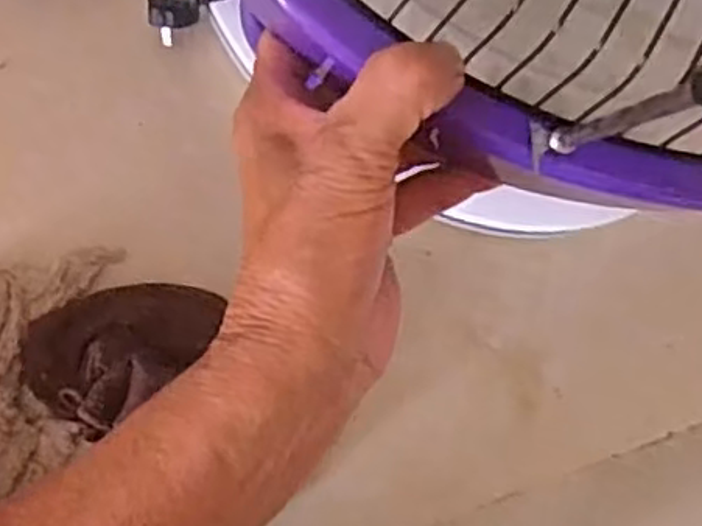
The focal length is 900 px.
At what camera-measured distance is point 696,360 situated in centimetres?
62.2

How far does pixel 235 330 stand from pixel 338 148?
0.062 m

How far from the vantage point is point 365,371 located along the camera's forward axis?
0.937ft

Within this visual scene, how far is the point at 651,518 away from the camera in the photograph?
1331mm

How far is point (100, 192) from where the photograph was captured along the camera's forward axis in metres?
0.574

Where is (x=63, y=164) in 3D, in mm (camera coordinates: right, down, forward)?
(-190, -64, 571)

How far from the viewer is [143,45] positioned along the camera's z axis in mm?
579

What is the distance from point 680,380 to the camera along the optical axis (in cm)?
62.0

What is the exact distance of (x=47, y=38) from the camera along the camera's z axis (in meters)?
0.574

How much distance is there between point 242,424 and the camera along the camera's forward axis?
0.869 feet

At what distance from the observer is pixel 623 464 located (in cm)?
132.2

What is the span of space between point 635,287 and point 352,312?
0.396 meters

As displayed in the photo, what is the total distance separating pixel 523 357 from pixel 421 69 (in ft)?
1.257

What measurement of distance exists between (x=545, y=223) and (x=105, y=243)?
282 millimetres

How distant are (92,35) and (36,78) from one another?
48mm

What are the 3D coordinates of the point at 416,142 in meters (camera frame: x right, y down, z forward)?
(0.023, -0.045, 0.336)

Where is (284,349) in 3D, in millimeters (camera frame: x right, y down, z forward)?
(-20, 24, 264)

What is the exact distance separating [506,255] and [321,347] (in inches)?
14.40
